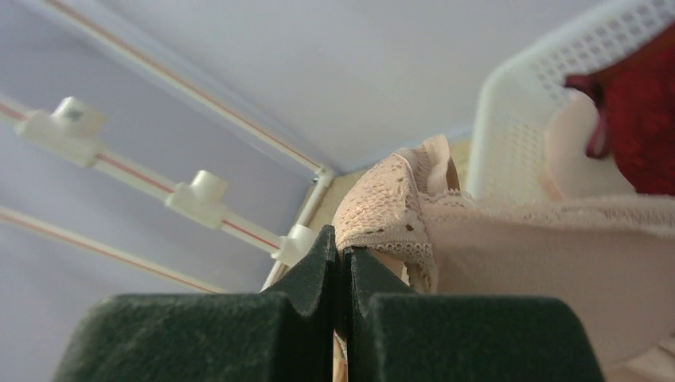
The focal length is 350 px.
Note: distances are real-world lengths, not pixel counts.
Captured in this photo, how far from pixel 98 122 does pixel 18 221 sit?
1.814 ft

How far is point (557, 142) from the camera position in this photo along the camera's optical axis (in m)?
0.341

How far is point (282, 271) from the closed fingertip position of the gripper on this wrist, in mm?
745

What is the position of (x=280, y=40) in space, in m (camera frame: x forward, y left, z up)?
(0.571, 0.105, 0.260)

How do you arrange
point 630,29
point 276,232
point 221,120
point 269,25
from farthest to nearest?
point 276,232
point 221,120
point 269,25
point 630,29

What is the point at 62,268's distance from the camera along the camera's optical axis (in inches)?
29.17

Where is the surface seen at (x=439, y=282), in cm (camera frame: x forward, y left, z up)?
(13.9, -3.8, -3.5)

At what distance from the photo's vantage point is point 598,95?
0.292m

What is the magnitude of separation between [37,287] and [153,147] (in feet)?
1.254

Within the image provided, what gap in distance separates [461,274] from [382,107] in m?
0.514

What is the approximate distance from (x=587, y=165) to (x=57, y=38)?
1048 mm

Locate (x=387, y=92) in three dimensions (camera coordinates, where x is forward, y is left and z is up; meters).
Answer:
(0.580, -0.072, 0.175)

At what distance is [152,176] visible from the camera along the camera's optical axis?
0.394 meters

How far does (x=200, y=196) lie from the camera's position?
1.347 feet

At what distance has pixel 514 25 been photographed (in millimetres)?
390

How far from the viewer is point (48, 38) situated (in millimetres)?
770

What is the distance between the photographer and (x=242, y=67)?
0.684 m

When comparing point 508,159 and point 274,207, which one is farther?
point 274,207

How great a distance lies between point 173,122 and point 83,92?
195 mm

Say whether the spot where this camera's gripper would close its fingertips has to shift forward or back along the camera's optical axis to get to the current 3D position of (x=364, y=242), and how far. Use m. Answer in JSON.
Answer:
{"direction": "back", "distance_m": 0.032}

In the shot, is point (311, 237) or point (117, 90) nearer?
point (311, 237)

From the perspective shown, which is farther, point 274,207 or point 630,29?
point 274,207

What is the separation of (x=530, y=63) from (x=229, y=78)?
590 mm

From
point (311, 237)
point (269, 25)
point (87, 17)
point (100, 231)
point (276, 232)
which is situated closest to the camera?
point (311, 237)

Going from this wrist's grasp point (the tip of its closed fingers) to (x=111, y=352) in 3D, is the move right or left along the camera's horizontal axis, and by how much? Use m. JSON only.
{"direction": "left", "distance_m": 0.019}

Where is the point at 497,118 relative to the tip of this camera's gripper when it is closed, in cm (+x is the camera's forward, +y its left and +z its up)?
(22.3, -16.8, 10.0)

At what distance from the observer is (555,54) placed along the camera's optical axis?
35.1cm
